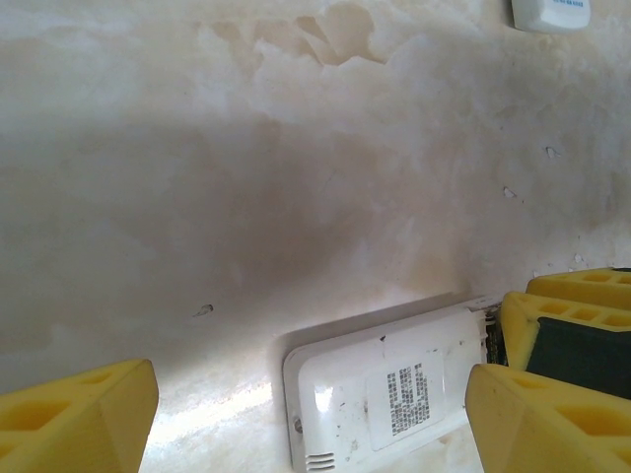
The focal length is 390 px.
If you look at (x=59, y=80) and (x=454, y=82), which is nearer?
(x=59, y=80)

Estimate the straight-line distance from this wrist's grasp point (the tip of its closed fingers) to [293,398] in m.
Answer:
0.053

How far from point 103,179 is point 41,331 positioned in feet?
0.160

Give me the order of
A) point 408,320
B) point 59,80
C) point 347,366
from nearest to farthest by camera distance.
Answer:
point 59,80, point 347,366, point 408,320

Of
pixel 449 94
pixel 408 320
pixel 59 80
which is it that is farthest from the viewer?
pixel 449 94

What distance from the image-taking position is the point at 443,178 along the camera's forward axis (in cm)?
19.4

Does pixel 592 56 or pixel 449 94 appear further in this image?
pixel 592 56

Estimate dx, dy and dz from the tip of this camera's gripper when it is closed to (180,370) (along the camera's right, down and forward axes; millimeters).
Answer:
(-45, 10, 39)

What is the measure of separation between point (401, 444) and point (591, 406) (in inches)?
4.01

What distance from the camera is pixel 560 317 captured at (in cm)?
14.9

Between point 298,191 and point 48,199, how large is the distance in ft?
0.276

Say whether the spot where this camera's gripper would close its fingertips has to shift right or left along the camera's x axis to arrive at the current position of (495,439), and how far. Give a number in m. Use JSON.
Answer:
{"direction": "right", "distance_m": 0.039}

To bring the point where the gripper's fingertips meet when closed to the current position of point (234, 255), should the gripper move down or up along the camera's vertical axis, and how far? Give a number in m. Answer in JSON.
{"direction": "up", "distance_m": 0.028}

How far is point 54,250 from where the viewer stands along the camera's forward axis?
115 millimetres

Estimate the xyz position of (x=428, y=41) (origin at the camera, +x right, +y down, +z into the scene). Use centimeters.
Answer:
(5.9, -9.8, 19.1)

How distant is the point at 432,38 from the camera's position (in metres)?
0.193

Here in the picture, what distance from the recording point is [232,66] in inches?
5.62

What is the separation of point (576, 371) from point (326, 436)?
3.64 inches

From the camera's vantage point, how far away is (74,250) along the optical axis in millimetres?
118

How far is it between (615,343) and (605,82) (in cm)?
23.8

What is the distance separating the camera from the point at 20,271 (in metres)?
0.111

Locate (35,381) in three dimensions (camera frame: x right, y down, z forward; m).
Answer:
(-0.080, 0.042, 0.113)

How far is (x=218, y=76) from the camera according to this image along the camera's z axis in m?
0.140

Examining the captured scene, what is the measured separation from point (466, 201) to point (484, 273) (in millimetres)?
40

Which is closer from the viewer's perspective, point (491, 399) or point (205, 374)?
point (491, 399)

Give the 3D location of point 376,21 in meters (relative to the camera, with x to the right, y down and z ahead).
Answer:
(0.031, -0.100, 0.176)

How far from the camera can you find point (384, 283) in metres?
0.175
